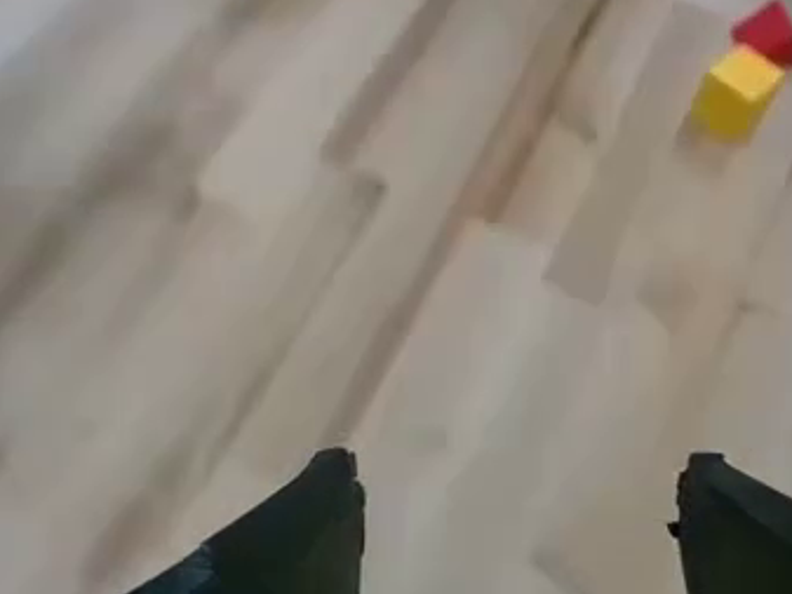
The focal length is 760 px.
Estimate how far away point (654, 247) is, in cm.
36.7
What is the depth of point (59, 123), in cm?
38.6
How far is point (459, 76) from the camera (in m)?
0.41
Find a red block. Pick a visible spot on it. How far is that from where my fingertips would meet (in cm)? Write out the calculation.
Where the fingertips would meet: at (523, 486), depth: about 11.0 cm
Red block: at (767, 31), depth: about 41.9 cm
Ahead = object depth - fingertip depth = 41.9 - 11.0 = 30.9 cm
Right of the fingertips: about 16.4 cm
Down from the fingertips: about -19.7 cm
Distance = sqrt(ahead^2 + right^2 + down^2) = sqrt(30.9^2 + 16.4^2 + (-19.7)^2) = 40.1 cm
